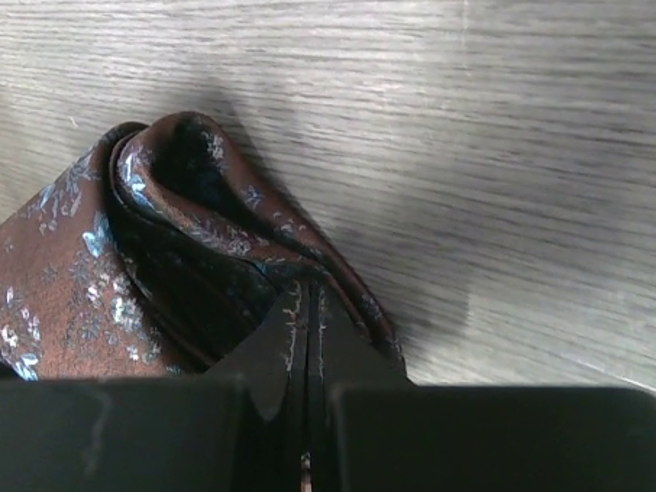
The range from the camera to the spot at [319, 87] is 0.117m.
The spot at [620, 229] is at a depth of 0.096m.
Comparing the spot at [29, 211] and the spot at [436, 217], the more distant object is the spot at [29, 211].
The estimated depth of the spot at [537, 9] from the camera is 0.084m.
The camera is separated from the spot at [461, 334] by 0.134m.
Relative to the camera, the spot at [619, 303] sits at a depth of 0.104m.
